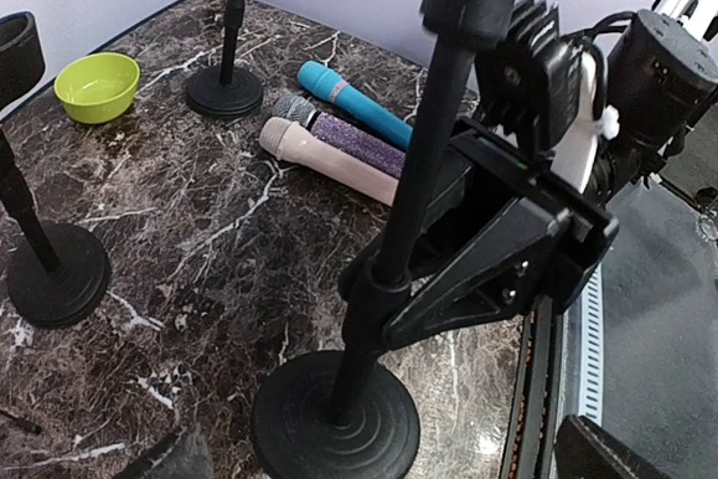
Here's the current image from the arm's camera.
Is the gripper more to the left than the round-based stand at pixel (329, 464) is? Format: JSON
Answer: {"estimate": false}
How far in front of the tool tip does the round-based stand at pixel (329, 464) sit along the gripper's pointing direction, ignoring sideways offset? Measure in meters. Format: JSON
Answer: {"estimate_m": 0.092}
